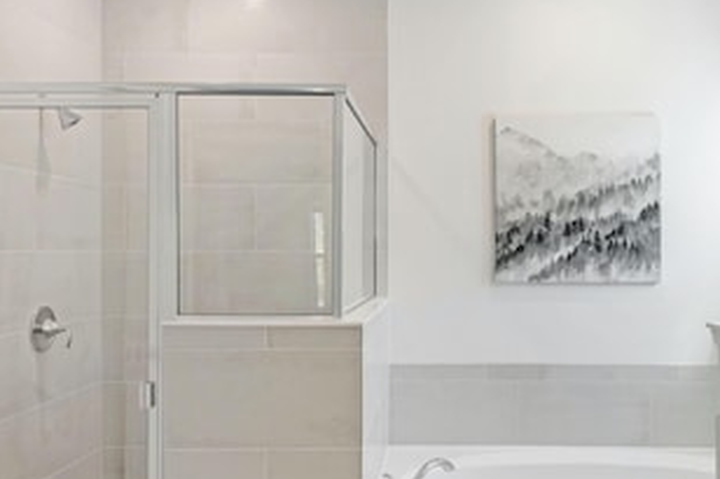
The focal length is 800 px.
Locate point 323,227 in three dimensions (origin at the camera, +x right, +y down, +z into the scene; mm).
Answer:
(-100, -34, 2433)

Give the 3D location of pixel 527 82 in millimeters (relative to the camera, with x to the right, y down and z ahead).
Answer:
(729, -678, 3412)

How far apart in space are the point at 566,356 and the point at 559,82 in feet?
3.89

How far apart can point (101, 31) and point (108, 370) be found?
71.9 inches

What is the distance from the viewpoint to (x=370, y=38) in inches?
139

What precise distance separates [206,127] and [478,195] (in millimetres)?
1389

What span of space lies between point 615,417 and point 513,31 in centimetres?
172

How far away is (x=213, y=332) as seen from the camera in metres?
2.36

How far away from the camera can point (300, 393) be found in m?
2.32

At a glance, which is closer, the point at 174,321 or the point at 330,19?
the point at 174,321

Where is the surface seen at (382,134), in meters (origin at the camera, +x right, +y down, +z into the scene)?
(0.11, -0.46, 3.49)

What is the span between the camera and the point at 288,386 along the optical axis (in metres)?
2.33

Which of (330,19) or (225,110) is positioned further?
(330,19)

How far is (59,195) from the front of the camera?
8.28ft

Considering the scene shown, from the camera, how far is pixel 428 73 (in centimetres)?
347

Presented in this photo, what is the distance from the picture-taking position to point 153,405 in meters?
2.41

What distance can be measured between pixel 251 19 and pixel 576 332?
1.97 m

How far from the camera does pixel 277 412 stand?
233 centimetres

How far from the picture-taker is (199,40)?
365 cm

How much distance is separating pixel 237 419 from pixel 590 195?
1.80 meters

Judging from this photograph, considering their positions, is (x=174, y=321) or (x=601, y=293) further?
(x=601, y=293)
